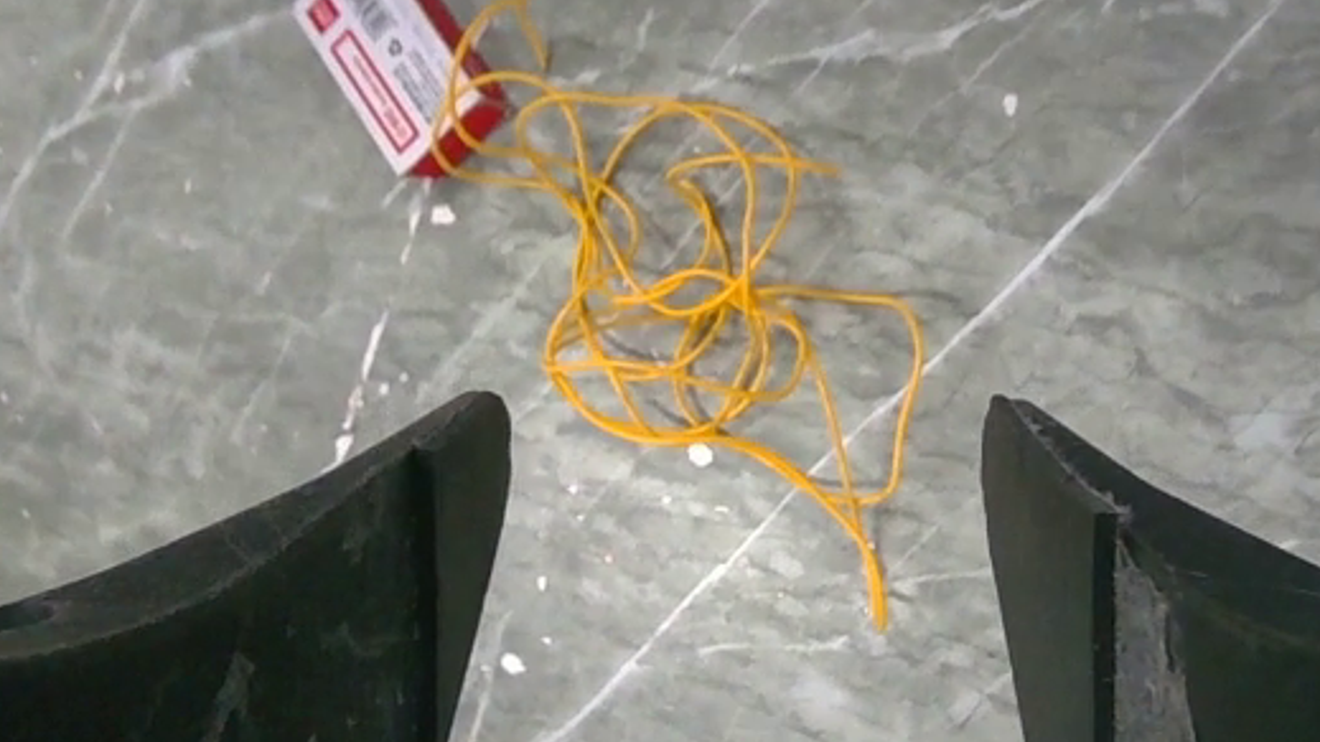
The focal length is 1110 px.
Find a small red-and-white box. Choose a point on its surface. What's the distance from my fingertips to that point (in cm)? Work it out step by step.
Where the fingertips would meet: pixel (742, 423), depth ≈ 14.9 cm
Small red-and-white box: pixel (372, 16), depth ≈ 33.4 cm
Forward = object depth - fingertip depth = 33.4 - 14.9 = 18.5 cm
Right of the fingertips ≈ -12.0 cm
Down from the fingertips ≈ -10.0 cm
Distance = sqrt(forward^2 + right^2 + down^2) = sqrt(18.5^2 + (-12.0)^2 + (-10.0)^2) = 24.2 cm
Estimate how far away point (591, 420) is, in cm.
32.9
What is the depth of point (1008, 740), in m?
0.29
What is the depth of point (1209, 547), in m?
0.09
